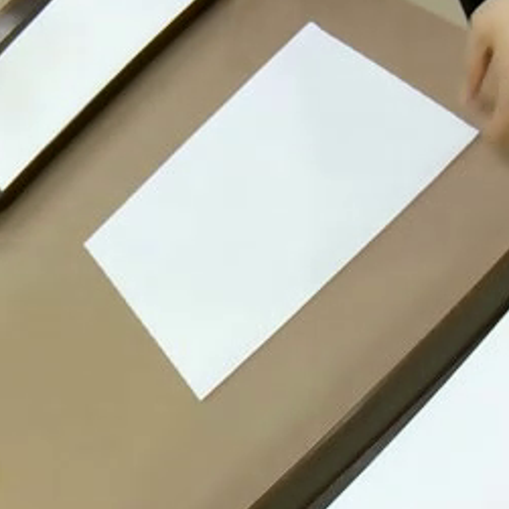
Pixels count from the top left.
How far does the camera sit from the sheet at column 120, row 1? Measure in millimetres. Answer: 780 millimetres
Give me the direct distance from the sheet at column 120, row 1 to the paper at column 323, row 144. Measure in millimetres. Answer: 355 millimetres
what depth is the paper at column 323, row 144 at
Measure in millimetres. Answer: 581 millimetres
Length of the paper at column 323, row 144 (longest side)? Measure in millimetres. Answer: 294 millimetres
